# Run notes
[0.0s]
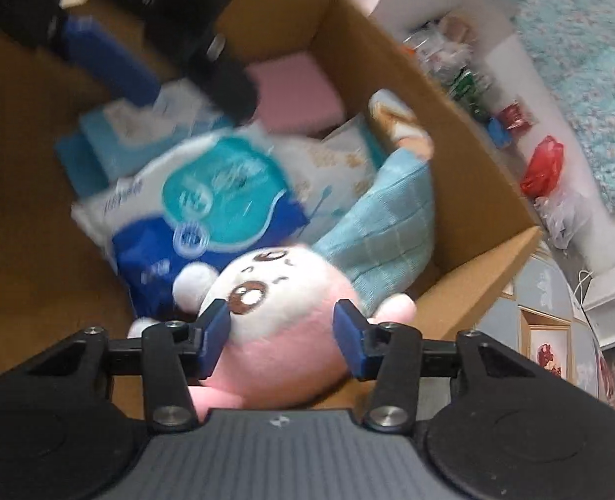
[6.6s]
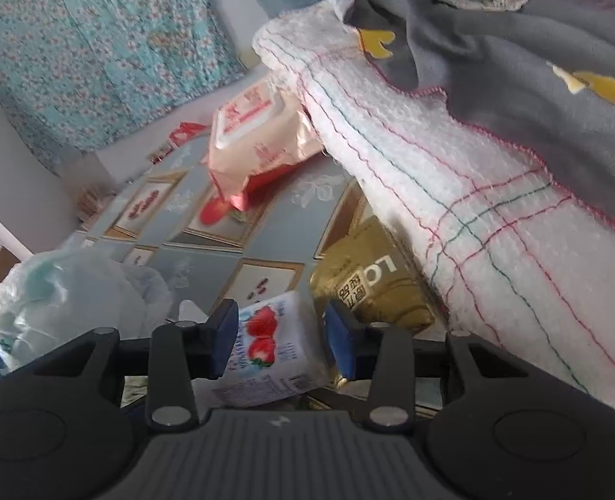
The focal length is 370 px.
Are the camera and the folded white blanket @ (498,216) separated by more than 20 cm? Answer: No.
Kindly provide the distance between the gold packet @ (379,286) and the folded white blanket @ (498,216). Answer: Close to 5.5 cm.
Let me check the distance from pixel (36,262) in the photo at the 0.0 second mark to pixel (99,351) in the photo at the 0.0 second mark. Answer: Estimated: 17.7 cm.
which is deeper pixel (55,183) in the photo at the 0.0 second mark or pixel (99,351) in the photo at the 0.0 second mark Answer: Pixel (55,183) in the photo at the 0.0 second mark is the farther one.
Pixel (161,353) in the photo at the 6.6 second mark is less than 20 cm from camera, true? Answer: Yes.
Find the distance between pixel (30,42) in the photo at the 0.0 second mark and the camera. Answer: It's about 9.0 cm away.
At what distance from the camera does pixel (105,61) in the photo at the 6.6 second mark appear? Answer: Roughly 143.4 cm from the viewpoint.
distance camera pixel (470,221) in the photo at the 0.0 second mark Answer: 28.2 cm, roughly.
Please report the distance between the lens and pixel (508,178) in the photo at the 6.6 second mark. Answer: Roughly 13.2 cm.
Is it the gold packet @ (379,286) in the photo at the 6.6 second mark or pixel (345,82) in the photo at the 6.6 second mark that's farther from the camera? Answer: Pixel (345,82) in the photo at the 6.6 second mark is the farther one.
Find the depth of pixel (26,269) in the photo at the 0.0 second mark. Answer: I'd say 19.0 cm.
